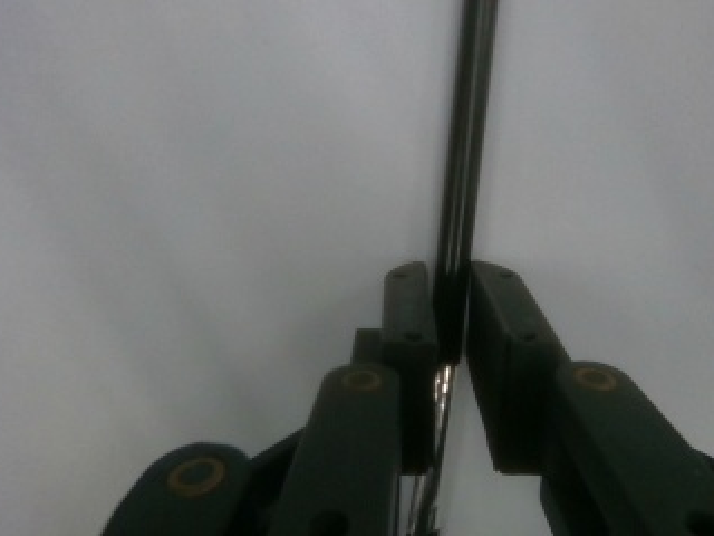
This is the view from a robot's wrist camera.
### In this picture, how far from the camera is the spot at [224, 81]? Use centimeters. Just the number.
11.1

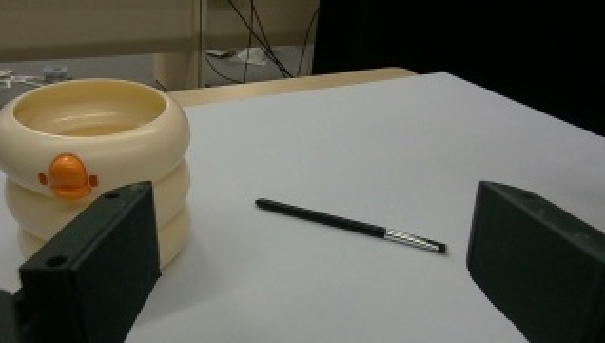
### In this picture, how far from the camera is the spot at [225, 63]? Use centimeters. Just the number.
235.9

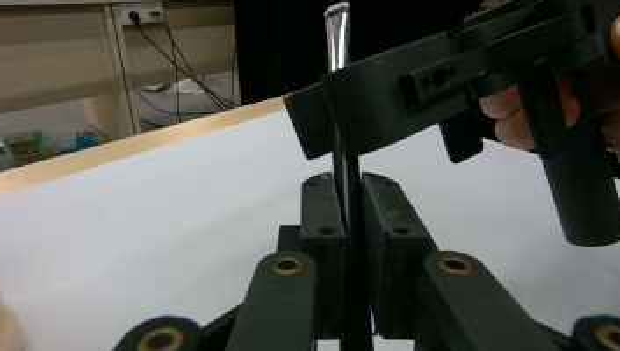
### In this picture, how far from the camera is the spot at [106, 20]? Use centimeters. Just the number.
152.8

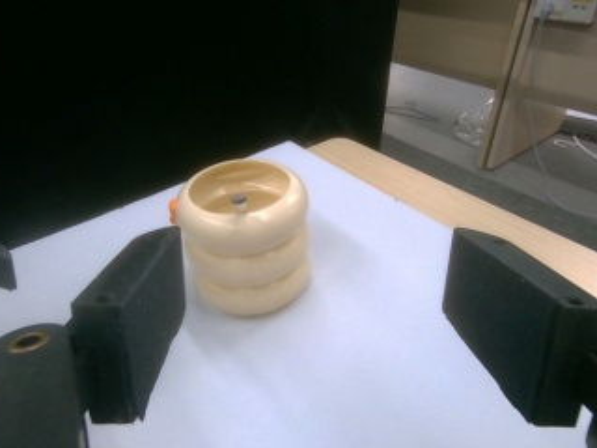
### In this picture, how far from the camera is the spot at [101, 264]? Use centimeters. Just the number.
38.4

